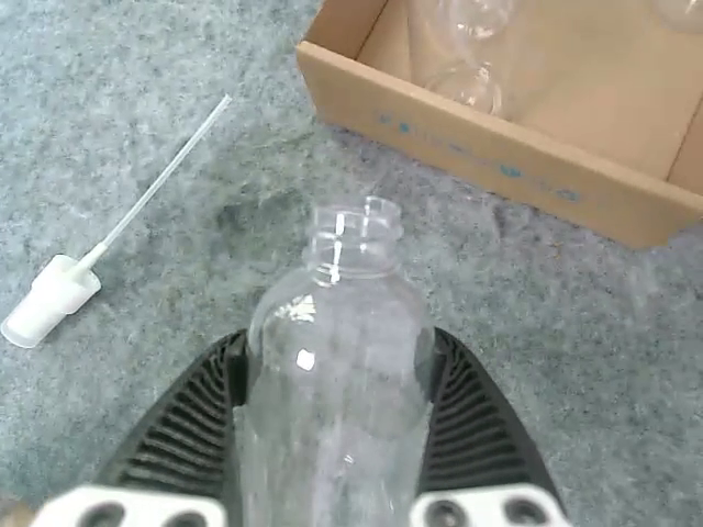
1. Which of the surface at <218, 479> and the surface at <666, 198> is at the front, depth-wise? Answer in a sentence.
The surface at <218, 479> is nearer.
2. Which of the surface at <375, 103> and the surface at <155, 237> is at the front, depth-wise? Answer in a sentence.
The surface at <375, 103> is nearer.
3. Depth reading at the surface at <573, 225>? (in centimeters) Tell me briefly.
23.1 centimeters.
